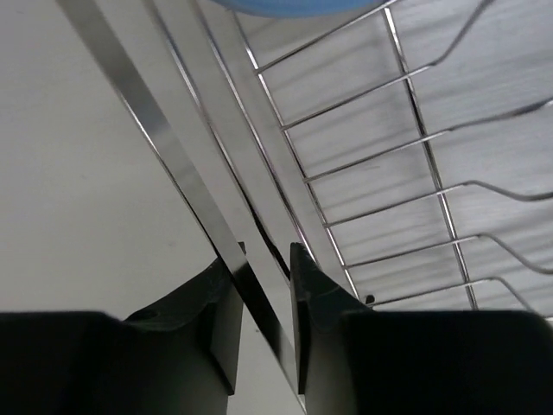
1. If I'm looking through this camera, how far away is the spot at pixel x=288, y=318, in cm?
26.1
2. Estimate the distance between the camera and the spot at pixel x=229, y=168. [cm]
21.5
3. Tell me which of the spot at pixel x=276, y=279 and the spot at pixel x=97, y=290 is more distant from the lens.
spot at pixel x=97, y=290
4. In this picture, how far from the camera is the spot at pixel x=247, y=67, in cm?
18.6
